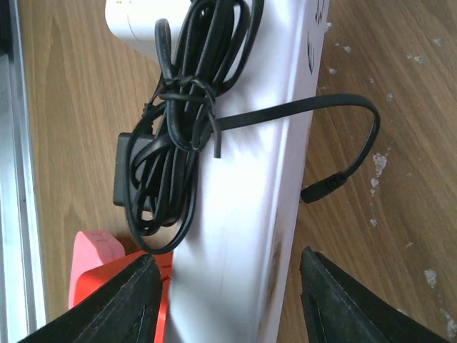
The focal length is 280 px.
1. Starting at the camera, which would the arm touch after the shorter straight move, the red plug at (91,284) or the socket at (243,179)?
The socket.
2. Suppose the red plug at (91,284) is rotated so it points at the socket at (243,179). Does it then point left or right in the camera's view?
Right.
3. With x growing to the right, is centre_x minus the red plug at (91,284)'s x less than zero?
No.
